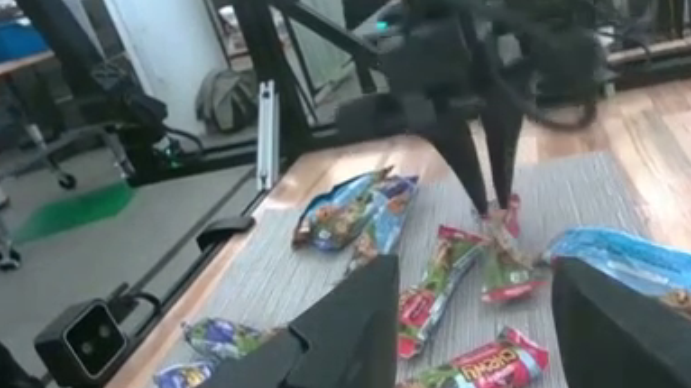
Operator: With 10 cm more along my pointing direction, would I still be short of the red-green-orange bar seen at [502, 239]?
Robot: yes
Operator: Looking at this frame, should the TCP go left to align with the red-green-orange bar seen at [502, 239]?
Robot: no
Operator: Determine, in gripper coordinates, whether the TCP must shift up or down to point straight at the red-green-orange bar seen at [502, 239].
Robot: down
